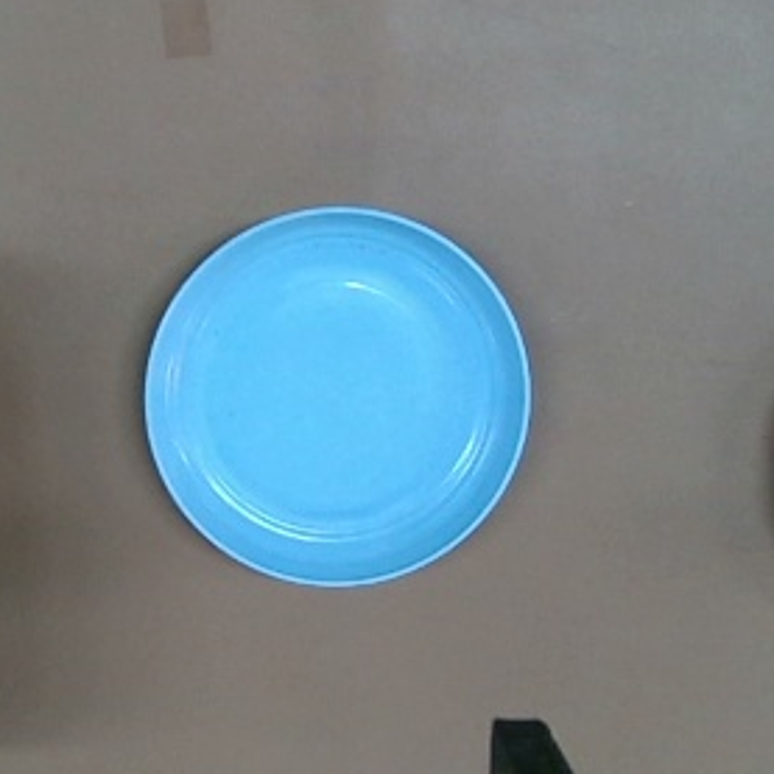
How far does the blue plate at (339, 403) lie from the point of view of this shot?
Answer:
Around 576 mm
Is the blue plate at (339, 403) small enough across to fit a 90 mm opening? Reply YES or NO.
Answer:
NO
